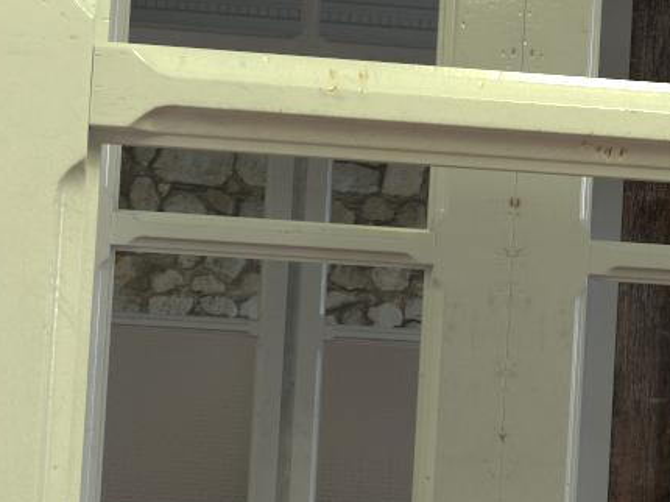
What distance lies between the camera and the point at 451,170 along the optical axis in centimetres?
146

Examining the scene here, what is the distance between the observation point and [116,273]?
9.57 ft

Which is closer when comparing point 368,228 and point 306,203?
point 368,228

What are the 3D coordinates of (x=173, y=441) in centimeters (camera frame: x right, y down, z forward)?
(-34, 41, 291)

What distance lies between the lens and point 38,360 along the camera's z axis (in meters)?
0.56

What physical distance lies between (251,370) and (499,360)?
153 cm

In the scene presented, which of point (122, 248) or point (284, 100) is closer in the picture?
point (284, 100)

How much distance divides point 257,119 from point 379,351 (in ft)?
7.95

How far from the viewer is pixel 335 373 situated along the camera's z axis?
2970 mm

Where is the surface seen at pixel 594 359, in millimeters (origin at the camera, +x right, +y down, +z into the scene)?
(566, 238, 3050)

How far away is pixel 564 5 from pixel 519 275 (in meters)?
0.29

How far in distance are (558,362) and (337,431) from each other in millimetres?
1536

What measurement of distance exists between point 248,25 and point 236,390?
2.58ft

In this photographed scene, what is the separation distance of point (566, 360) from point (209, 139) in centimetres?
95

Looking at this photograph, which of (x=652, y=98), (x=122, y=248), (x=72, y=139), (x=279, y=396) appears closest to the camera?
(x=72, y=139)

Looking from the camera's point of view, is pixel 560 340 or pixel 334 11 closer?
pixel 560 340

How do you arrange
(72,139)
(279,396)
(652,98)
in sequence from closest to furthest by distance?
(72,139), (652,98), (279,396)

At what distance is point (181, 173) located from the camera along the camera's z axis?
2.95m

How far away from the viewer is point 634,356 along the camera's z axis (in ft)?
10.1

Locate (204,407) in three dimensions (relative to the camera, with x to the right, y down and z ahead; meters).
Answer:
(-0.28, 0.33, 2.93)

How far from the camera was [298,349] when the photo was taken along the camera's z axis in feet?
9.67

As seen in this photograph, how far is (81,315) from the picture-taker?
0.57m

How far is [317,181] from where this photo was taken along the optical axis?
9.75ft
